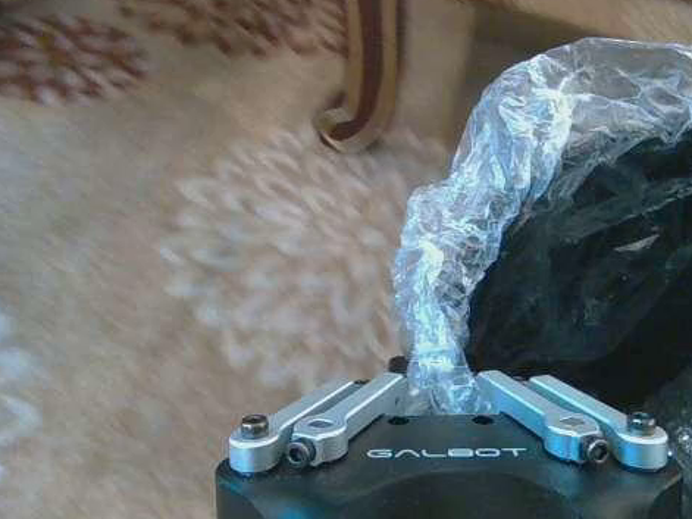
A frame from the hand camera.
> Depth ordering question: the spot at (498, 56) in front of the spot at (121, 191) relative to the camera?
no
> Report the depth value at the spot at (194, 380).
Somewhere near 55.0 centimeters.
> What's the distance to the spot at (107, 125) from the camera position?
Roughly 76.1 centimeters.
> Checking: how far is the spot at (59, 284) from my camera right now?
I'd estimate 59.9 centimeters.
